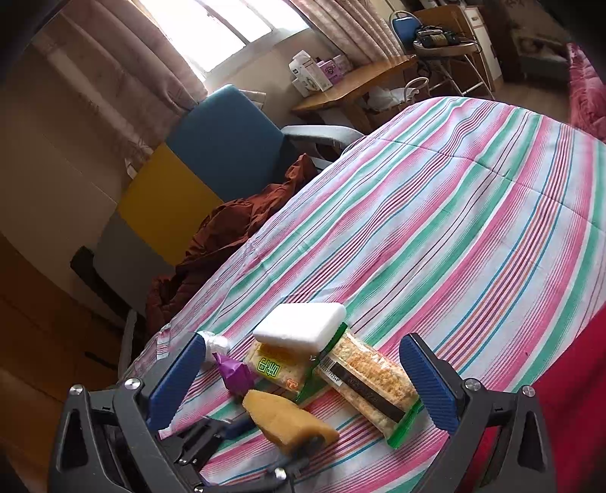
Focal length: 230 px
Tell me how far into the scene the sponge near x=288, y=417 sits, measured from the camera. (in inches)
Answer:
Roughly 6.0 in from the viewpoint.
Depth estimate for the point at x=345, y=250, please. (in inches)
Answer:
The point at x=345, y=250 sits about 12.0 in away.
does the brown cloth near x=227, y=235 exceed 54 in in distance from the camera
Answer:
No
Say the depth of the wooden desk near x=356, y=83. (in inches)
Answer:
Roughly 28.5 in.
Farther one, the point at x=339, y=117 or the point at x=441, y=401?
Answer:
I think the point at x=339, y=117.
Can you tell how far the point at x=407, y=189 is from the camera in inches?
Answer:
Its depth is about 11.6 in.
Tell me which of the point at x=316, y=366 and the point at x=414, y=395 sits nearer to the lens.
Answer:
The point at x=414, y=395 is closest.
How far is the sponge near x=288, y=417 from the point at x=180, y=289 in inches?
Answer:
About 21.4 in apart.
